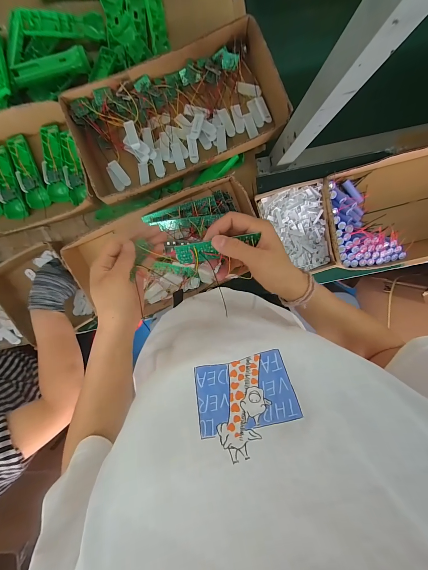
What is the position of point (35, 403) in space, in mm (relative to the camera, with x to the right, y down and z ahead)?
(-369, 245, 504)

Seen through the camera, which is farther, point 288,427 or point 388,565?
point 288,427

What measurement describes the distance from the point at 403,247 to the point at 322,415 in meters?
0.554

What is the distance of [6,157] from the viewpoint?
56.6 cm

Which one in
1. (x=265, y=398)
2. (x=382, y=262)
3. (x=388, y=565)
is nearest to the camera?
(x=388, y=565)

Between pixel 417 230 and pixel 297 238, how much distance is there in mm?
316

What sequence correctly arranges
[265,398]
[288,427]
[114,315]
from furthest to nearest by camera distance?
1. [114,315]
2. [265,398]
3. [288,427]

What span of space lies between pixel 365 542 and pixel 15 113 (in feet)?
2.657

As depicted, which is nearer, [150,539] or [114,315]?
[150,539]

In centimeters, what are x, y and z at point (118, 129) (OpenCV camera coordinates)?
(-20.8, -33.8, 52.7)

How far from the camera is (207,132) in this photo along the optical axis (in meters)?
0.529

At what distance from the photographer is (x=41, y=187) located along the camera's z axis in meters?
0.561

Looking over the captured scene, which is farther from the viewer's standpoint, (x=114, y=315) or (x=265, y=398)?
(x=114, y=315)

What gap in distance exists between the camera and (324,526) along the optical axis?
5.66 inches

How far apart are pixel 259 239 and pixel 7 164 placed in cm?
64.4

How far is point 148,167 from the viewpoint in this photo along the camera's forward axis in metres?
0.544

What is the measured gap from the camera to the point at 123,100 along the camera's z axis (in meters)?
0.516

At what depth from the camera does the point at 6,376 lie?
691 millimetres

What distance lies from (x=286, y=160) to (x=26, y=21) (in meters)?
0.628

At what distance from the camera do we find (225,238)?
0.901 ft

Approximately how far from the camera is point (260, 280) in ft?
0.953

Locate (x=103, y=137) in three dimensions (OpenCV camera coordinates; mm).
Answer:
(-238, -317, 524)

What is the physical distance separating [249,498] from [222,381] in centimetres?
8.7
